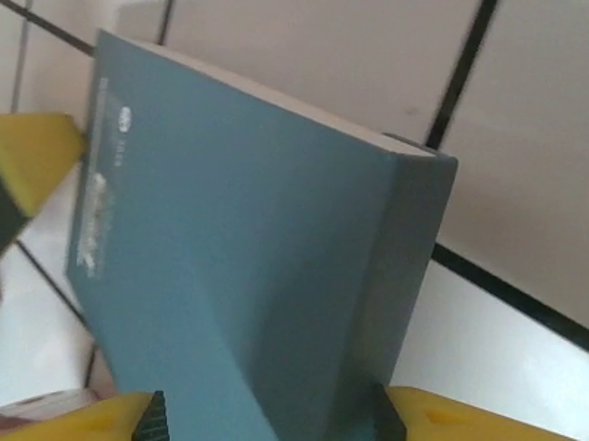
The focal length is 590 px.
Could you estimate how far the teal book near (254, 289) is from the camera (inches)?
4.1 inches
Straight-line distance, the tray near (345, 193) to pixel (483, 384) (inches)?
I don't see the tray anywhere in the frame.
